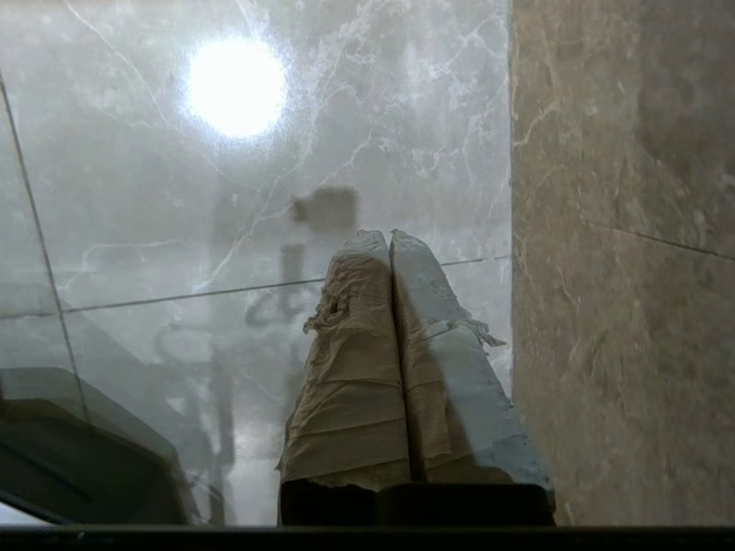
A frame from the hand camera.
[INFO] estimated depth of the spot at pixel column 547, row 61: 20.2 inches
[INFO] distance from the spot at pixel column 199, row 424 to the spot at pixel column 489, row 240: 17.6 inches
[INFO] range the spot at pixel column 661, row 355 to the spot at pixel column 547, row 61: 12.1 inches
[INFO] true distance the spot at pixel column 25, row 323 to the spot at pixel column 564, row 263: 24.0 inches
